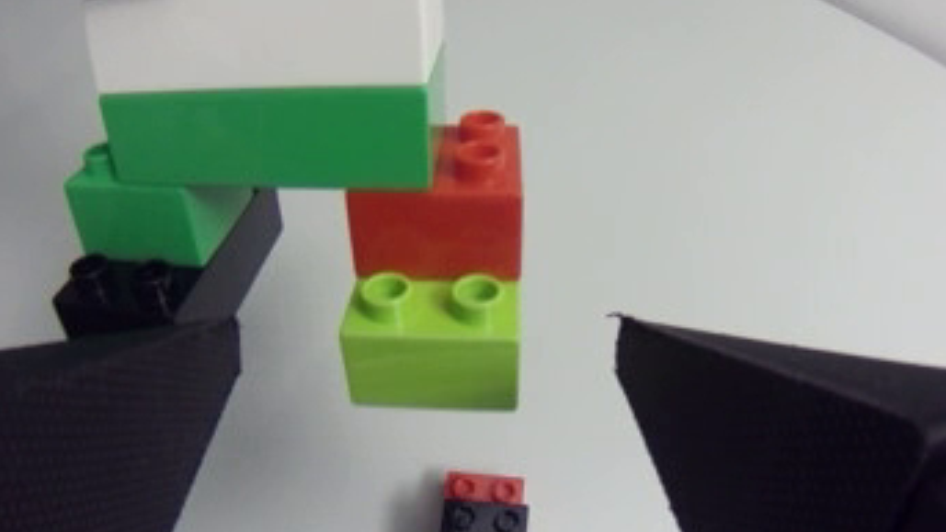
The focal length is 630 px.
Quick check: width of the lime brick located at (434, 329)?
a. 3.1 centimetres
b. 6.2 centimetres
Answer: a
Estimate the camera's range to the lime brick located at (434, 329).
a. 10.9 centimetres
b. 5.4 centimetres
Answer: a
